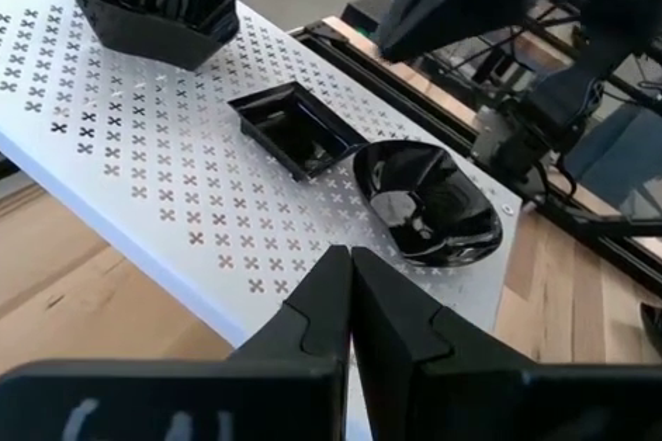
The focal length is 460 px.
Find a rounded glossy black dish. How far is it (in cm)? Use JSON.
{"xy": [437, 214], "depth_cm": 24.3}
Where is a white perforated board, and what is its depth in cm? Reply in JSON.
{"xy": [111, 124], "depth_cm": 21.3}
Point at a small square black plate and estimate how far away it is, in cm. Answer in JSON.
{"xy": [290, 122], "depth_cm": 26.4}
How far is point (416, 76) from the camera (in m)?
0.785
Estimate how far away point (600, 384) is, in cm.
3.5
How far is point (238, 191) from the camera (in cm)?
21.7
